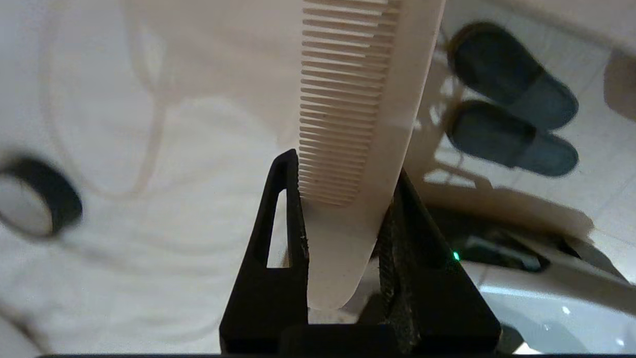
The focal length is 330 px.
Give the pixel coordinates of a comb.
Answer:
(365, 96)

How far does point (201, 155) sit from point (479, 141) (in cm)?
56.9

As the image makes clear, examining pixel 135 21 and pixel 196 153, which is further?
pixel 196 153

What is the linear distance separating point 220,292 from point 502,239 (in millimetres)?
541

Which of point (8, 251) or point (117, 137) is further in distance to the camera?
point (8, 251)

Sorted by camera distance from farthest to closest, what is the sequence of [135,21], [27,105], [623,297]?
[623,297] → [27,105] → [135,21]

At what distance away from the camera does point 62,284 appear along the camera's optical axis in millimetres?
264

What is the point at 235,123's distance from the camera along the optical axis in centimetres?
18.4

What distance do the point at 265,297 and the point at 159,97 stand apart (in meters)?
0.143

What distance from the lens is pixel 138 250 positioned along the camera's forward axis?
0.766 ft

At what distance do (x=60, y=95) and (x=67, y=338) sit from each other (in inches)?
9.43

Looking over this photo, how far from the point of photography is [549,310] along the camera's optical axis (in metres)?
0.565

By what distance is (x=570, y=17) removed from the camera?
54.2 centimetres

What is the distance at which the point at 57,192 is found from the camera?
0.674 feet

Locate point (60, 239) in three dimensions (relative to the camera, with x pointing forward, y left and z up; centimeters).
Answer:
(23.9, 18.9, -4.4)

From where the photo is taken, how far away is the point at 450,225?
2.102ft

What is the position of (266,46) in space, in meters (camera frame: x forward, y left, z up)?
(0.166, 0.026, 0.066)

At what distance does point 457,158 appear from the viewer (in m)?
0.674
